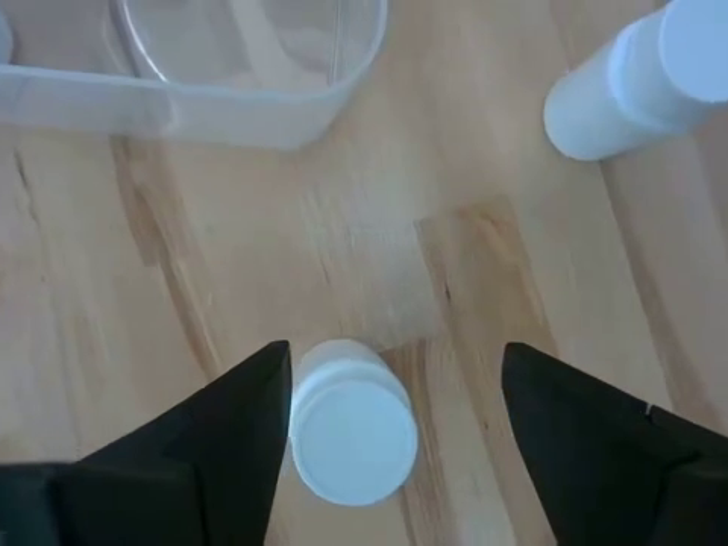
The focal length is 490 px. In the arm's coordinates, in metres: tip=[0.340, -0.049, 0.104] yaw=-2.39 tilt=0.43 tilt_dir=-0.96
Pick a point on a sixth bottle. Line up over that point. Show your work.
Sixth bottle: at (351, 437)
Where the gripper would land: (363, 340)
Offset right in the image ≈ -0.008 m
Offset up in the image ≈ -0.028 m
Image right, in the arm's axes = (cos(yaw), sin(yaw)) = (cos(-2.39), sin(-2.39)) = (-0.731, -0.683)
Image up, in the arm's axes = (-sin(yaw), cos(yaw)) = (0.683, -0.731)
Move = offset right × image right + offset up × image up = -0.008 × (-0.731, -0.683) + (-0.028) × (0.683, -0.731) = (-0.013, 0.026) m
Target = tip + move = (0.340, -0.049) + (-0.013, 0.026) = (0.327, -0.023) m
Length of the move = √((-0.013)² + 0.026²) = 0.029 m
Already lined up (within 0.02 m)? 0.029 ≥ 0.02, so no
